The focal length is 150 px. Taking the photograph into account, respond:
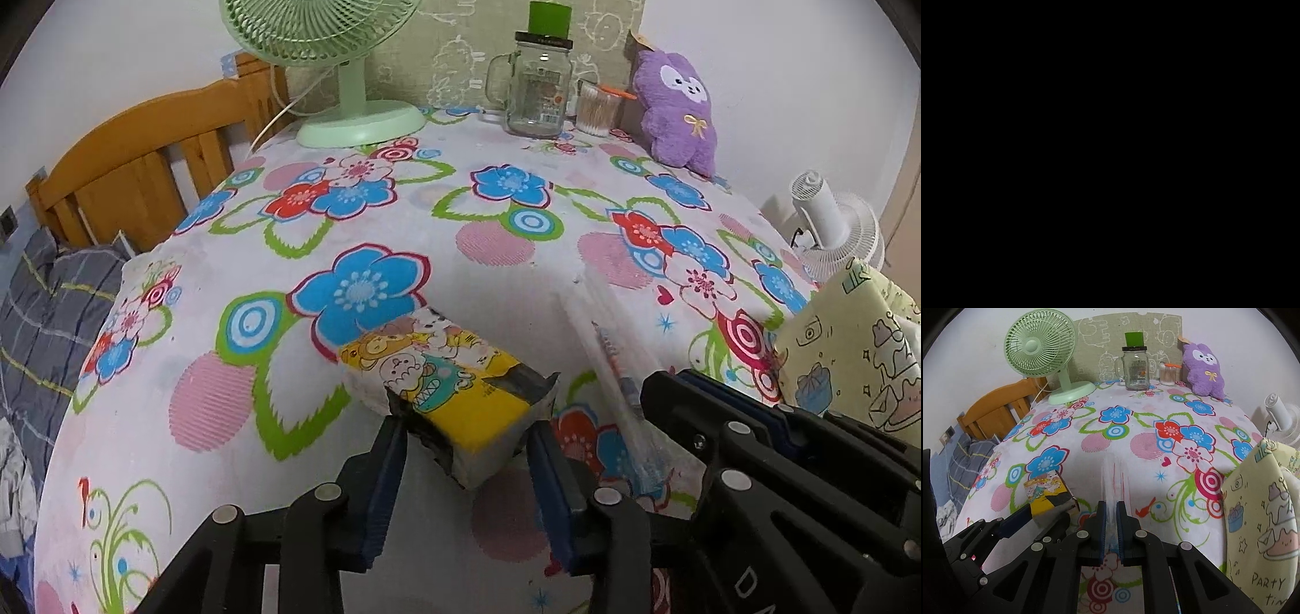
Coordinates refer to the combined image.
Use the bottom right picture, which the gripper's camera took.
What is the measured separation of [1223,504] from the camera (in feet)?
0.458

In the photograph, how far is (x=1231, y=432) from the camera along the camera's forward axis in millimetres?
220

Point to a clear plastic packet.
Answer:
[1112,477]

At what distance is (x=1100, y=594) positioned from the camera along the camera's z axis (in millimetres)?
103

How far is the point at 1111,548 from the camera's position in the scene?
13.3 cm

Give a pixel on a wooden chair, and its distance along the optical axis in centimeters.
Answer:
[1000,411], 59.6 centimeters

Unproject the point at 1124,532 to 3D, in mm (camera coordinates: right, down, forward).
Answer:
(8, 38, 81)

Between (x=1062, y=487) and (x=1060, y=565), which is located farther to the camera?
(x=1062, y=487)

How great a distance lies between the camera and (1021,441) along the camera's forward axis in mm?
298

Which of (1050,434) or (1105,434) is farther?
(1050,434)

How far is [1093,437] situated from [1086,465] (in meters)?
0.068

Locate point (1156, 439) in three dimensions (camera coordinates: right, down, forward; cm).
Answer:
(7.6, -4.9, 22.9)

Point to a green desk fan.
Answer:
(1041,353)

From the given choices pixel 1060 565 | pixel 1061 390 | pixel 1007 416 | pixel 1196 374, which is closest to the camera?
pixel 1060 565

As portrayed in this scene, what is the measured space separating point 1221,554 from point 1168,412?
28.2cm

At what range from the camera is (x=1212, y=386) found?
304mm

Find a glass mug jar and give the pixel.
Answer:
(1135,369)

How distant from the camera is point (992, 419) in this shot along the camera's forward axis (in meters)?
0.636

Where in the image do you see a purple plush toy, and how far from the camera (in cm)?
(1204,370), 28.9 cm

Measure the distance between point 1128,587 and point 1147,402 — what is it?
36.5cm

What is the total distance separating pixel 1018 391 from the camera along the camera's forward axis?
0.503 meters

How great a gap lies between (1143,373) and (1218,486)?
346 mm
